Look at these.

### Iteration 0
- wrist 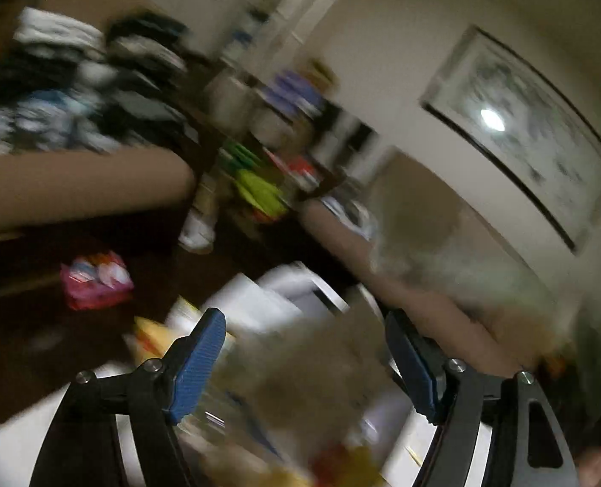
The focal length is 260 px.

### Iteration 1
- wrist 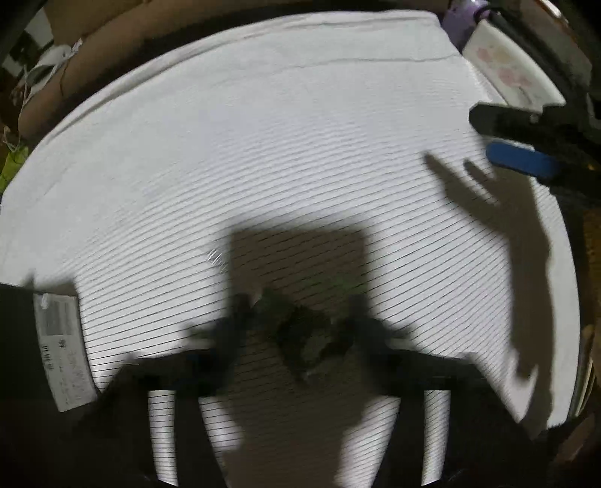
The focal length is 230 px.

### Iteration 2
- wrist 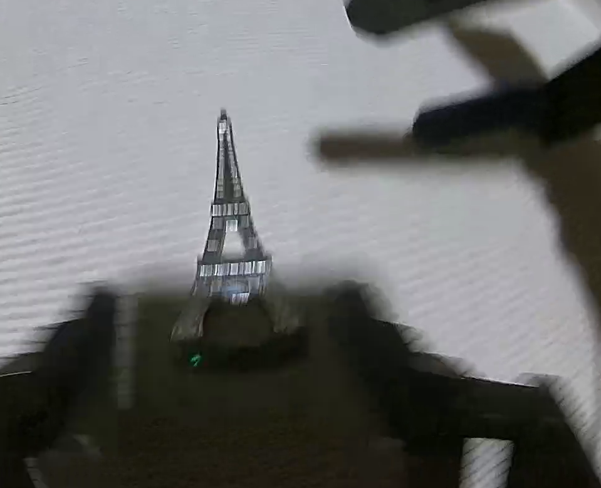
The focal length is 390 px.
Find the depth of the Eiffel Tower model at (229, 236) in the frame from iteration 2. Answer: 16.8 centimetres
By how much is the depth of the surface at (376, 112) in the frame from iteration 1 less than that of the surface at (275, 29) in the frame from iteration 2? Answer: 7.8 centimetres
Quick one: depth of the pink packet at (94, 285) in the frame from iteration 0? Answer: 59.1 centimetres
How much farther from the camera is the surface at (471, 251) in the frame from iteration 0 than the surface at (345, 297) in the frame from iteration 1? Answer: 123.3 centimetres
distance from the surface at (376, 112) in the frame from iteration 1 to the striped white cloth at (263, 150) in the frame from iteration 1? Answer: 8.3 centimetres
